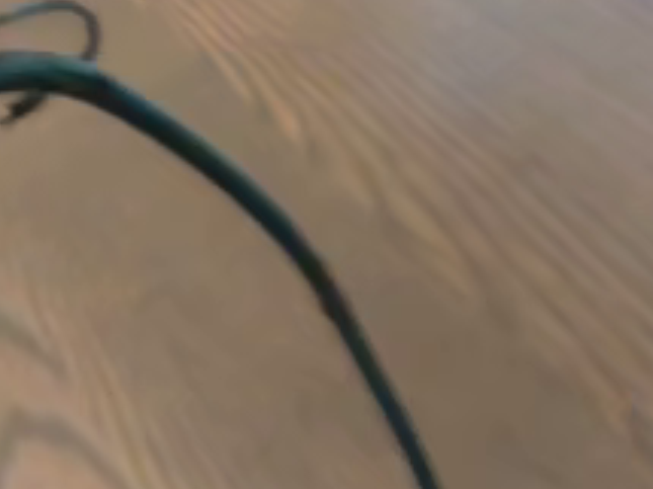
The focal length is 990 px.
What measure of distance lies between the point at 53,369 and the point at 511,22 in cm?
34.6

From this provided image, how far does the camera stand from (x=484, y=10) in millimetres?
653

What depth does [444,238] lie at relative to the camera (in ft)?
1.701

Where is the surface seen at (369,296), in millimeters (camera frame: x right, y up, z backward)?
(19, -26, -500)

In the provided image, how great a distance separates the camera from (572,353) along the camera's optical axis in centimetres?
45.5

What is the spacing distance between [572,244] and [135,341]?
0.219 m

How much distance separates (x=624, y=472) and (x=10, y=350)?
30.7 cm

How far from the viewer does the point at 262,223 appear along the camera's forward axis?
21.57 inches

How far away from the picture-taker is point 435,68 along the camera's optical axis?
62.1cm

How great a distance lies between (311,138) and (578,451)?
0.837 feet

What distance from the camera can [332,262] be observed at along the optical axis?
1.706 feet

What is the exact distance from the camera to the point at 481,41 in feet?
2.065

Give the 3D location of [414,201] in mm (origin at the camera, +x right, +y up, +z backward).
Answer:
(43, 21, -543)

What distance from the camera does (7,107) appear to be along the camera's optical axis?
2.226 ft

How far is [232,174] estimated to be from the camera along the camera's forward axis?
1.839 ft

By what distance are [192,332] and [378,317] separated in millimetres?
93

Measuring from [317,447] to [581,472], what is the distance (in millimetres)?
108

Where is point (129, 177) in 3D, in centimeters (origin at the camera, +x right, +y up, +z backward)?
(-12.2, 4.1, -60.2)
